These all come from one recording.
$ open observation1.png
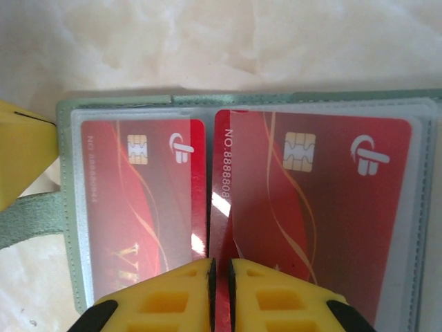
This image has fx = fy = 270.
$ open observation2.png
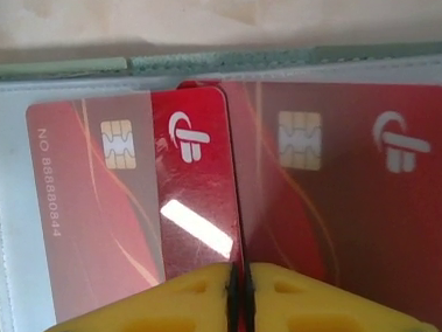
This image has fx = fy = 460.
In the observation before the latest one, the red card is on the left.
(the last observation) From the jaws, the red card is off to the right as seen in the photo.
